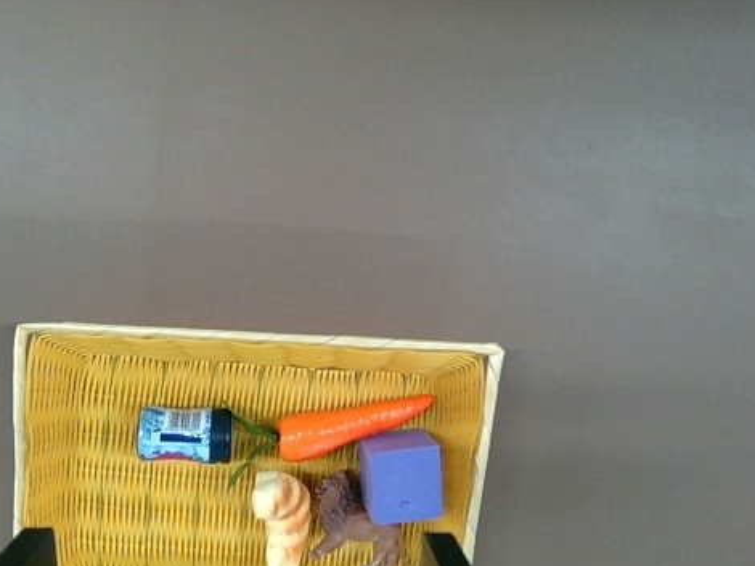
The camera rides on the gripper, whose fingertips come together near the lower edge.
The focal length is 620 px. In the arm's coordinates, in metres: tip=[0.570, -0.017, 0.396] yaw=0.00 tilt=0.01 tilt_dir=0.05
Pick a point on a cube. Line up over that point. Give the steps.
Cube: at (402, 478)
Spot straight below the gripper: (262, 345)
Gap right in the picture ~ 0.113 m
Gap up in the picture ~ -0.112 m
Picture right, in the arm's axes = (cos(yaw), sin(yaw)) = (cos(0.00), sin(0.00)) = (1.000, 0.000)
Picture up, in the arm's axes = (-sin(yaw), cos(yaw)) = (0.000, 1.000)
Move = gap right * picture right + gap up * picture up = 0.113 * (1.000, 0.000) + (-0.112) * (0.000, 1.000) = (0.113, -0.112) m
New position = tip + move = (0.570, -0.017) + (0.113, -0.112) = (0.683, -0.129) m
Distance to move = sqrt(0.113**2 + (-0.112)**2) = 0.159 m
Already lined up (within 0.02 m)? 0.159 >= 0.02, so no
